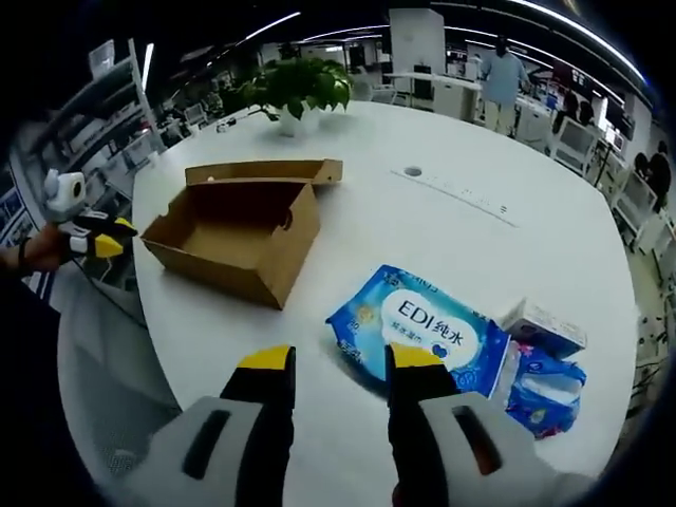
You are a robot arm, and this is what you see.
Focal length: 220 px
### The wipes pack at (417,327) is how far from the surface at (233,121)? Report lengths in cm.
Close to 138.9cm.

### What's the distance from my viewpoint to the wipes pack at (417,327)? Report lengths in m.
The wipes pack at (417,327) sits about 0.195m away.

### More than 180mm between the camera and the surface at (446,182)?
Yes.

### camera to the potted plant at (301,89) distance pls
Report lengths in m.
That's 0.525m.

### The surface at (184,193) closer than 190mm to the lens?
No.

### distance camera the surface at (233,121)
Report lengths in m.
Roughly 1.058m.

